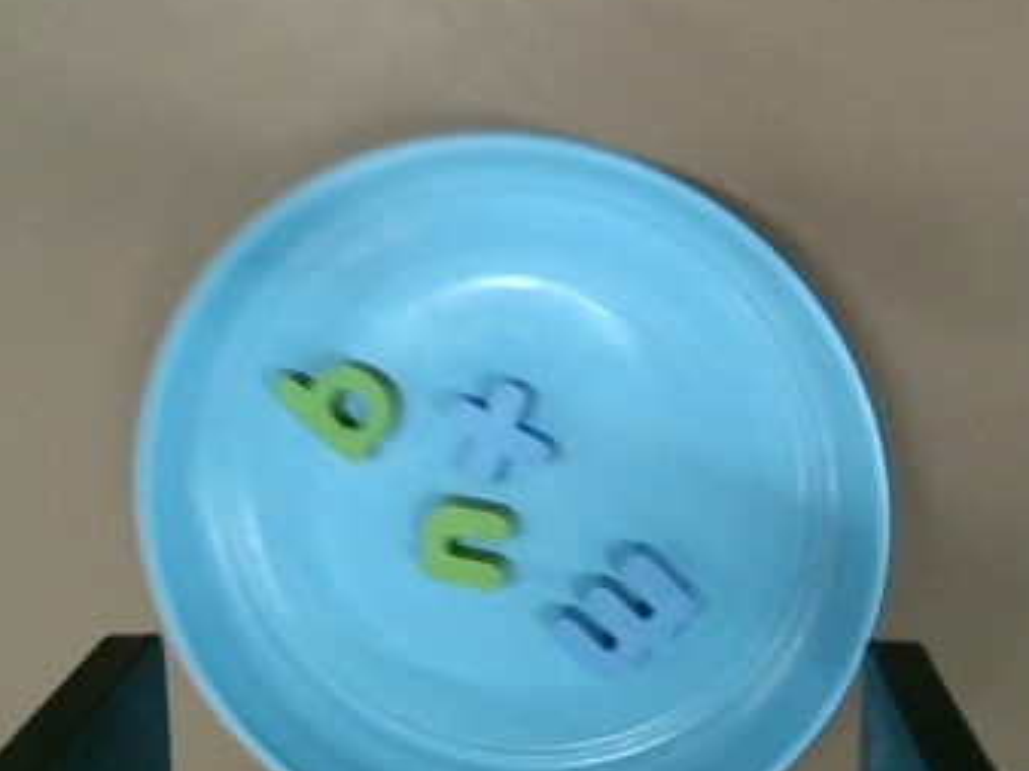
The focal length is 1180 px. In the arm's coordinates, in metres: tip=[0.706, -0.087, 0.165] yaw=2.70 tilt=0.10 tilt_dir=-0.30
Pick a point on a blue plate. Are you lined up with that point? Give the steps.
Blue plate: pixel (512, 492)
Going straight down, the gripper lands at: (609, 430)
Gap right in the image: about -0.027 m
Gap up in the image: about -0.018 m
Image right, in the arm's axes = (cos(yaw), sin(yaw)) = (cos(2.70), sin(2.70)) = (-0.904, 0.427)
Image up, in the arm's axes = (-sin(yaw), cos(yaw)) = (-0.427, -0.904)
Move = gap right * image right + gap up * image up = -0.027 * (-0.904, 0.427) + (-0.018) * (-0.427, -0.904) = (0.032, 0.005) m
Target = tip + move = (0.706, -0.087) + (0.032, 0.005) = (0.738, -0.082) m
Distance to move = sqrt(0.032^2 + 0.005^2) = 0.032 m
Lined up (within 0.02 m)? 0.032 >= 0.02, so no
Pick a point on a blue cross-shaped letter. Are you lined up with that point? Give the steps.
Blue cross-shaped letter: pixel (494, 428)
Going straight down, the gripper lands at: (609, 430)
Gap right in the image: about -0.030 m
Gap up in the image: about 0.001 m
Image right, in the arm's axes = (cos(yaw), sin(yaw)) = (cos(2.70), sin(2.70)) = (-0.904, 0.427)
Image up, in the arm's axes = (-sin(yaw), cos(yaw)) = (-0.427, -0.904)
Move = gap right * image right + gap up * image up = -0.030 * (-0.904, 0.427) + 0.001 * (-0.427, -0.904) = (0.027, -0.014) m
Target = tip + move = (0.706, -0.087) + (0.027, -0.014) = (0.733, -0.101) m
Distance to move = sqrt(0.027^2 + (-0.014)^2) = 0.030 m
Lined up (within 0.02 m)? 0.030 >= 0.02, so no
